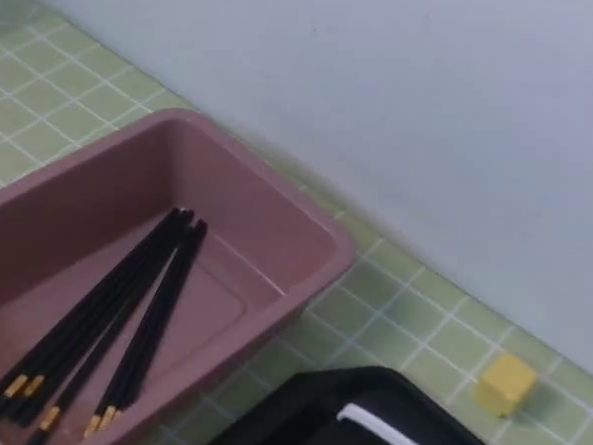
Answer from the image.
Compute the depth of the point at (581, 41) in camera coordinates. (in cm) 57.6 cm.
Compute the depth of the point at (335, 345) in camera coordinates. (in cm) 76.3 cm.
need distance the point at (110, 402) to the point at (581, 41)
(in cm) 43.5 cm.
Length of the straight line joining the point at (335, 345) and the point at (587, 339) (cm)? 21.1 cm.
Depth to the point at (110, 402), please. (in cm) 70.4 cm.
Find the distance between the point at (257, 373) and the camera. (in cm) 74.4 cm.
